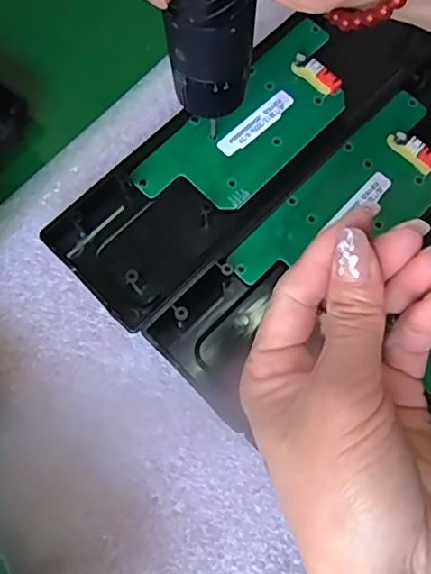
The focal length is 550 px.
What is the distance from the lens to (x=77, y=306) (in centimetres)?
28.6

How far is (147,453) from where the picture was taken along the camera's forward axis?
0.274 meters

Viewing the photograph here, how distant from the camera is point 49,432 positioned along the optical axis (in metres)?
0.274

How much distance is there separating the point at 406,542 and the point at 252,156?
19.2 centimetres

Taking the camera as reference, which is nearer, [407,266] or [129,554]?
[407,266]

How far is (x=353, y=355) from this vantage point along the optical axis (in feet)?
0.595

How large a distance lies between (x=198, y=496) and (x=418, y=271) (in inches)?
6.05

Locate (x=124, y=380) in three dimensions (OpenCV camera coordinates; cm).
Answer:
(-4.5, 4.6, 27.9)

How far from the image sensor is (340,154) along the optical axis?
0.956ft

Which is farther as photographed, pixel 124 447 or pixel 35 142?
pixel 35 142

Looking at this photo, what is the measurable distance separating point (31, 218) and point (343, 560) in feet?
0.713

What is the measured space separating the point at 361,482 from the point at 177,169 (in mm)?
181

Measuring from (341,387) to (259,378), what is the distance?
3.6 cm

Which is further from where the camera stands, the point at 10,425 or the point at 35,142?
the point at 35,142

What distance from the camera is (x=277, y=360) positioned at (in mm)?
205

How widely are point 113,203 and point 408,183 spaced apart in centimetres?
15.7

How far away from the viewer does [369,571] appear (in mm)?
169

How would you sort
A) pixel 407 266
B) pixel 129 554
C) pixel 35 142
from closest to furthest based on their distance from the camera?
pixel 407 266, pixel 129 554, pixel 35 142

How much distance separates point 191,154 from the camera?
0.290 m

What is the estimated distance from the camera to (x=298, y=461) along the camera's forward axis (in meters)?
0.180

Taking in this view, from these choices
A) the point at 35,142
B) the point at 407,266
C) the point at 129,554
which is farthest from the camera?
the point at 35,142

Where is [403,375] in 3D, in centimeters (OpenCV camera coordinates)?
(7.0, 3.3, 21.0)

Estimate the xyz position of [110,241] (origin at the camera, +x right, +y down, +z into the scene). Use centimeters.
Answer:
(-5.4, -2.4, 28.6)
